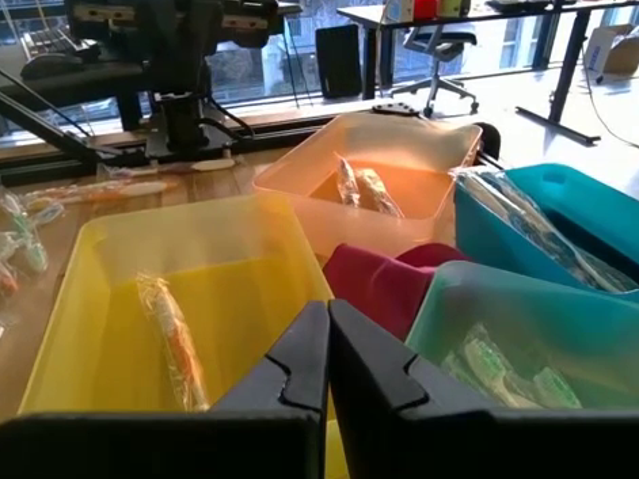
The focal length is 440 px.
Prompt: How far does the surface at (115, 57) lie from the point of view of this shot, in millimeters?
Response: 971

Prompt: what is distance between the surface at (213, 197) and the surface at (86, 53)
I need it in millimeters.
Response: 692

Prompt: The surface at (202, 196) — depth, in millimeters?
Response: 559

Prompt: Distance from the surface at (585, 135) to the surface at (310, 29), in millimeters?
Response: 2099

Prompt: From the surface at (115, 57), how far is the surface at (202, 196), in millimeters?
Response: 632

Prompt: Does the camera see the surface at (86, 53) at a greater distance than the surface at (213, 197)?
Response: yes

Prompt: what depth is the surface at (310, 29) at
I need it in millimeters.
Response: 3443

